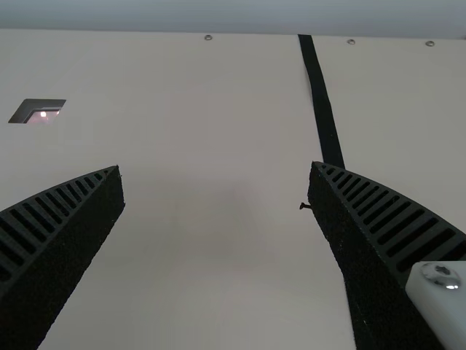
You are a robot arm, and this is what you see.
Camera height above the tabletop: 11 inches
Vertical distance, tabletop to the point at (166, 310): 0 inches
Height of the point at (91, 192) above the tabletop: 7 inches
